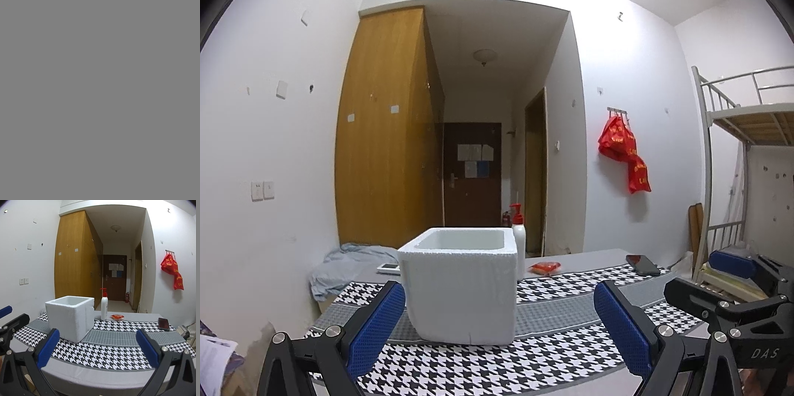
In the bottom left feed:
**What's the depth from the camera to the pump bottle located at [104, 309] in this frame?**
about 55.4 cm

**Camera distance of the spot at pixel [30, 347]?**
about 6.0 cm

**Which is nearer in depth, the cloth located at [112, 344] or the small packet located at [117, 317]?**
the cloth

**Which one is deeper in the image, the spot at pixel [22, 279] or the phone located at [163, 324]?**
the spot at pixel [22, 279]

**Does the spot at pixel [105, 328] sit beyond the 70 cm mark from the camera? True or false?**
false

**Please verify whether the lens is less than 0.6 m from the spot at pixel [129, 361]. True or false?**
true

